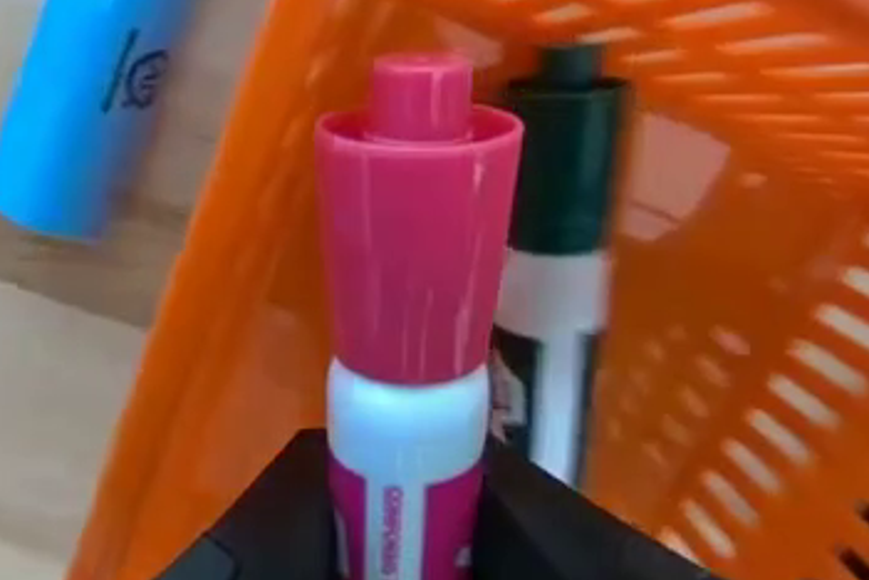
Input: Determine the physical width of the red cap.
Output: It measures about 1.7 centimeters.
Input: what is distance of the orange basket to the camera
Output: I'd estimate 12.7 centimeters.
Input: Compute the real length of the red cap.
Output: 2.9 centimeters end to end.
